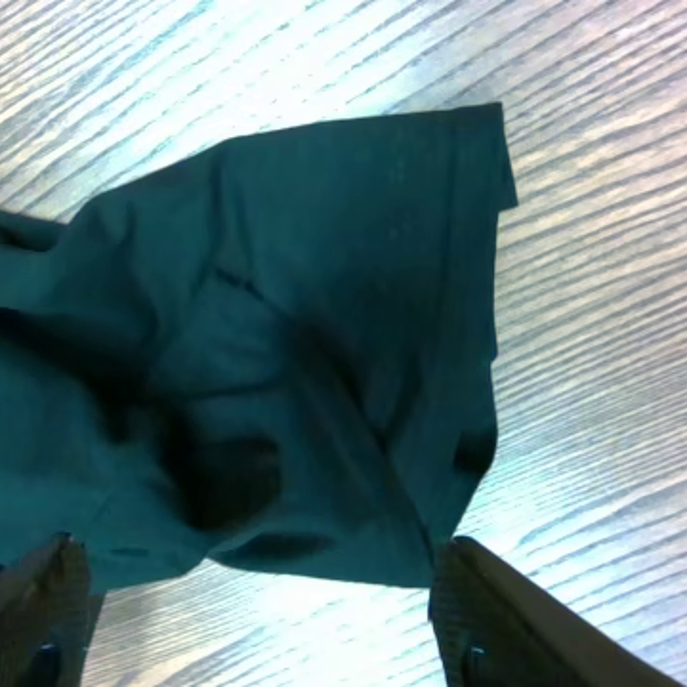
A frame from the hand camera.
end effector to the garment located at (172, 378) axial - 19.2 cm
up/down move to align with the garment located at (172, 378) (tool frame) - 6.9 cm down
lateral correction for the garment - left
